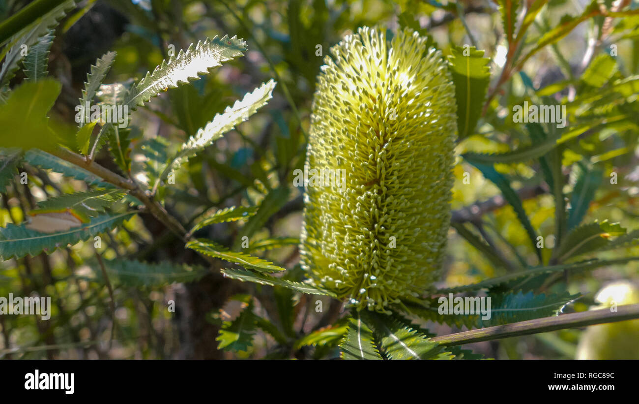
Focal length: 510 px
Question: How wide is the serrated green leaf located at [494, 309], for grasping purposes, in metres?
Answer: 0.018 m

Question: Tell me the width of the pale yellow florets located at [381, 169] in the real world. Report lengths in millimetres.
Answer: 78 mm

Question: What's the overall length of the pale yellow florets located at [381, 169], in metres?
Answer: 0.151 m

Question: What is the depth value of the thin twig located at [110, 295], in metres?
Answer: 0.298 m

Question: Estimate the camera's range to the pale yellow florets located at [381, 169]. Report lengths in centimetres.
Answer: 26.8 cm

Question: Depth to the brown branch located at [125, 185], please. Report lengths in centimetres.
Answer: 24.7 cm

